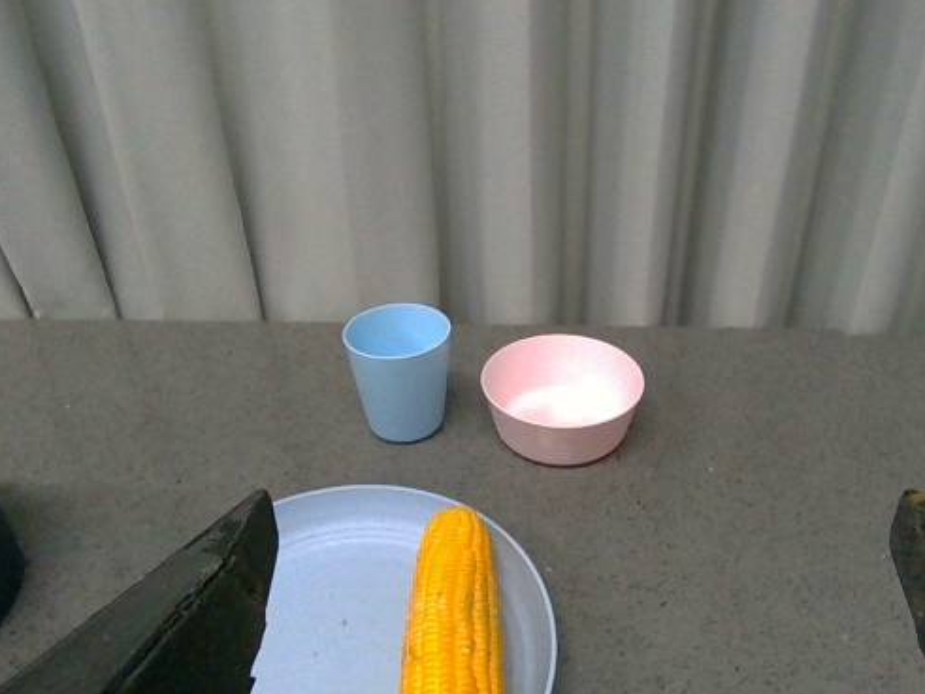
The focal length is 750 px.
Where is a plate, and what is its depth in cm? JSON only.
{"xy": [328, 636], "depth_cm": 40.6}
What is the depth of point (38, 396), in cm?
61.2
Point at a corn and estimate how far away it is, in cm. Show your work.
Pixel: (453, 644)
Opposite edges: (404, 644), (502, 644)
Size in pixels = 502 - 404 = 98 px
Actual size ≈ 4.6 cm
Distance from the camera = focal length × actual size / size in pixels = 750 × 4.6 / 98 = 35.2 cm
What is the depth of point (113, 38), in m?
0.573
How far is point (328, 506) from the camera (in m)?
0.461
